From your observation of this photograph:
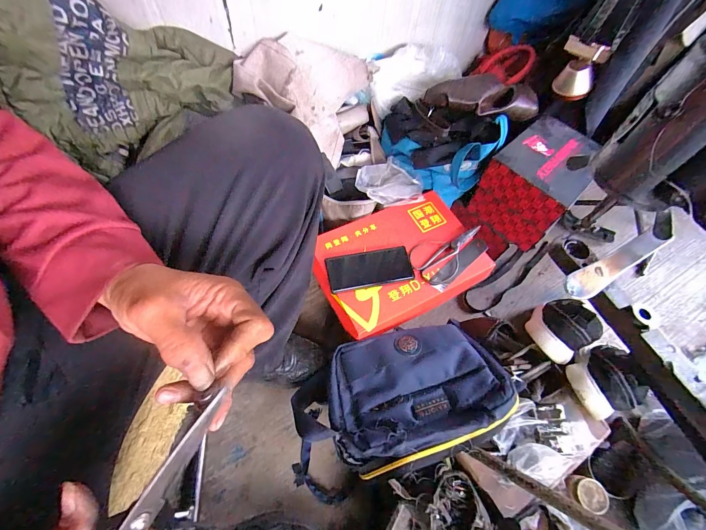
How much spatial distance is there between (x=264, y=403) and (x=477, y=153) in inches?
23.72

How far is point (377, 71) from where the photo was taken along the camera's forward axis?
640mm

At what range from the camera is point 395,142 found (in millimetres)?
654

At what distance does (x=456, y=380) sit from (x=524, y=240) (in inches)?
12.89

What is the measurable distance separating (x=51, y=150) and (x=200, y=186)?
0.114 metres

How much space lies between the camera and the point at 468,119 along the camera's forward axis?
0.607 metres

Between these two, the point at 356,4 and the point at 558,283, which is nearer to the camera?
the point at 356,4

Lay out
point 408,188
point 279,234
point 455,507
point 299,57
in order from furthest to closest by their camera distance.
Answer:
1. point 408,188
2. point 299,57
3. point 455,507
4. point 279,234

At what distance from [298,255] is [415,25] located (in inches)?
23.05

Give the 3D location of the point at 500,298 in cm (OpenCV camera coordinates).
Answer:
(31.6, 7.1, 68.9)

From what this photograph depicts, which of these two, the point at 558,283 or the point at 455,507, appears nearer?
the point at 455,507

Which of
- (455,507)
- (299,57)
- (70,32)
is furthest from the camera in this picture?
(299,57)

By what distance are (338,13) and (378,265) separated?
46.4cm

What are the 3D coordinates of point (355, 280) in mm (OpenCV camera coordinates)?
(5, 27, 570)

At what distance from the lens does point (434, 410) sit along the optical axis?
1.565ft

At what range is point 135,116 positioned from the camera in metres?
0.450

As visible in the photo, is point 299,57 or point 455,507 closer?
point 455,507

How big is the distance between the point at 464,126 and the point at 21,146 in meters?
0.614

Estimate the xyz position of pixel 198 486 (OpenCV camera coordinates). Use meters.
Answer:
(-0.244, 0.350, 0.510)

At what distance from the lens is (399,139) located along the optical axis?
0.649m

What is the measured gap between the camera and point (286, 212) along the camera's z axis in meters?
0.318

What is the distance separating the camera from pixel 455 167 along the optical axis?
0.623m

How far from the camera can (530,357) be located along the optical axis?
55.5 centimetres
